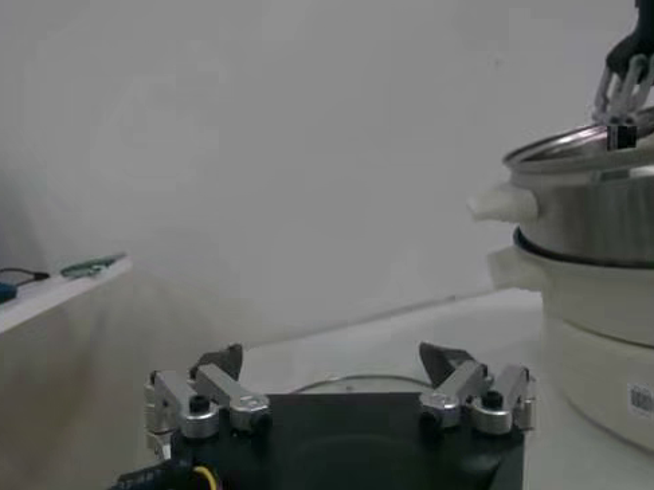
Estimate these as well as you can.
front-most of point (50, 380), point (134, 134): Point (134, 134).
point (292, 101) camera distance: 67.0 centimetres.
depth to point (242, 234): 72.5 centimetres.
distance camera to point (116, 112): 70.4 centimetres.
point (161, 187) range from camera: 72.3 centimetres.
